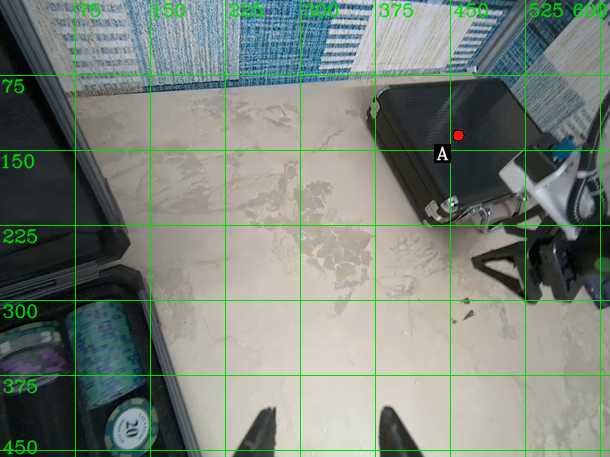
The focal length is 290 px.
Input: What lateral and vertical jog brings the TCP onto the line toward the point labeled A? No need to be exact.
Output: Right 8 inches, up 2 inches.
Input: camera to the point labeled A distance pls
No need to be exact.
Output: About 17 inches.
